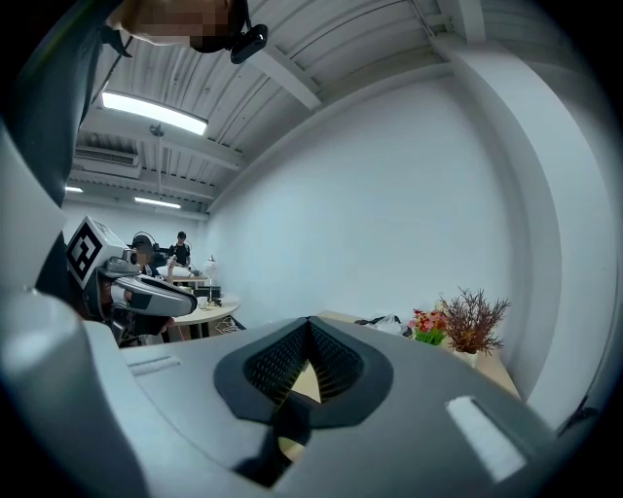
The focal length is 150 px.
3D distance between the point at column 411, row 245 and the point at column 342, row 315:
25.2 inches
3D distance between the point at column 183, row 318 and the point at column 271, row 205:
54.8 inches
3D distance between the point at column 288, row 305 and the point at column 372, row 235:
39.6 inches
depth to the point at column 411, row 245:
29.6 inches
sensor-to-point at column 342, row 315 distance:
37.5 inches
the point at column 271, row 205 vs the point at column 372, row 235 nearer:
the point at column 372, row 235
